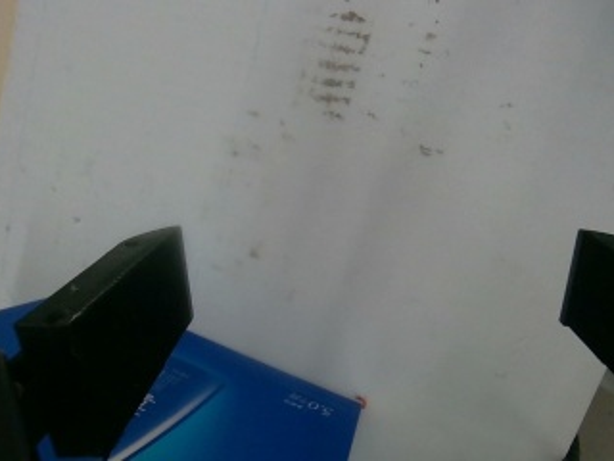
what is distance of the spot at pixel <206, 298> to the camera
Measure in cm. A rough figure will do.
33 cm

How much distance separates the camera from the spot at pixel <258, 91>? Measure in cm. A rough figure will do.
30 cm

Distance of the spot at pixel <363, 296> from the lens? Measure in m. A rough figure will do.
0.30 m

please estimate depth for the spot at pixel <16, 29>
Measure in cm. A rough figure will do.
35 cm

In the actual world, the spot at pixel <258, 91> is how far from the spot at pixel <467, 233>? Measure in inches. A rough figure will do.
7 in

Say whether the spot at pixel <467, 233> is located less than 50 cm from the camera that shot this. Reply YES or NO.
YES

